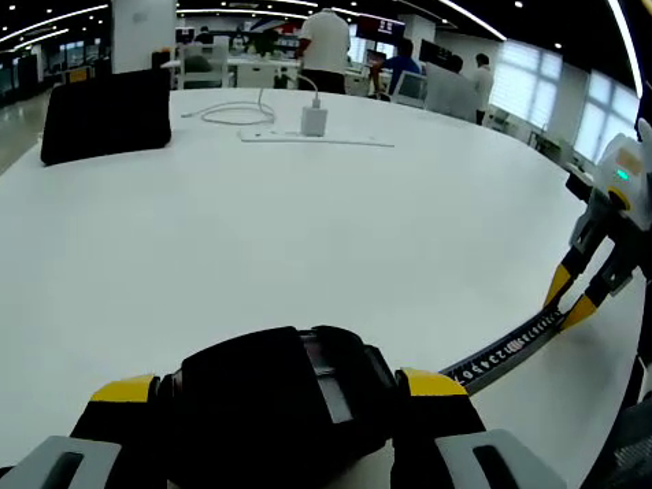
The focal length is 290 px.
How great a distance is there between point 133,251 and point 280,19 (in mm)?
6563

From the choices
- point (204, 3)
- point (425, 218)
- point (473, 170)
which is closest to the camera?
point (425, 218)

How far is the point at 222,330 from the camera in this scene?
0.166 m

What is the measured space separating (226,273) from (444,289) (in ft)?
0.585

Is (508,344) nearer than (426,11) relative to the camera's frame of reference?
Yes

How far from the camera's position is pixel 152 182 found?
0.948ft

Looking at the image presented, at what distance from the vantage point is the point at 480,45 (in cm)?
465.5

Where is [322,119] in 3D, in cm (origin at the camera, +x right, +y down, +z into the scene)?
(-0.2, -21.7, 47.7)

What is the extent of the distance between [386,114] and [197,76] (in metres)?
2.354

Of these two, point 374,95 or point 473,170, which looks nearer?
point 473,170

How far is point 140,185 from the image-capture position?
0.280 meters

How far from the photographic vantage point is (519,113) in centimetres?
435.8

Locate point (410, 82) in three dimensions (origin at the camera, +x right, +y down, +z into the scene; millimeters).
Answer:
(812, -1456, 2303)

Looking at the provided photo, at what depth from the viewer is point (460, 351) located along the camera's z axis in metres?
0.185

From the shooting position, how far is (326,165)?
40.1 cm

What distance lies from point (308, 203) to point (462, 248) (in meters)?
0.173

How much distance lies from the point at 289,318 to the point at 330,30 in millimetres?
3146

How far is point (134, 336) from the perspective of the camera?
145mm

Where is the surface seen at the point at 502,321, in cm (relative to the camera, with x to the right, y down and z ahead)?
(15.4, 6.6, 21.4)

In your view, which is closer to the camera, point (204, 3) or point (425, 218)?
point (425, 218)

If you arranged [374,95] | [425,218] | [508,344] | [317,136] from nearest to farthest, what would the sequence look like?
[508,344] → [425,218] → [317,136] → [374,95]

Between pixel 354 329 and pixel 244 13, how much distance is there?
6803 mm

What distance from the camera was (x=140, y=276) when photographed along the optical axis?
7.19 inches
